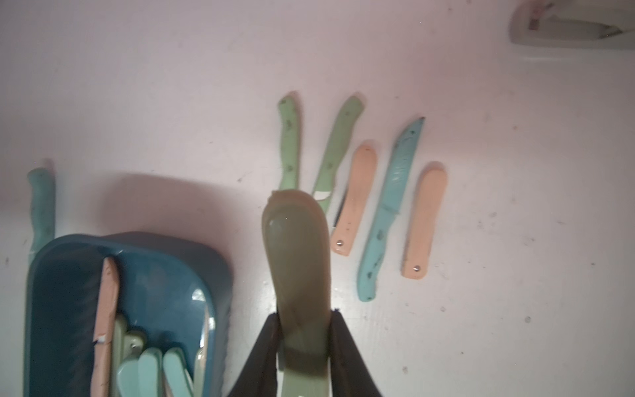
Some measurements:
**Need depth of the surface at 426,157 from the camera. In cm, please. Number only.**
21.8

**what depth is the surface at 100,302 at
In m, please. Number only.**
0.239

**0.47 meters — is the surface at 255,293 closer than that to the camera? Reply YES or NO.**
YES

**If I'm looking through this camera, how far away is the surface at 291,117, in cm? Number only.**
22.2

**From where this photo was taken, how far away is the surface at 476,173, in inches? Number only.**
8.4

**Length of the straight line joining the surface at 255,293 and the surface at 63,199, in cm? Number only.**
24.3

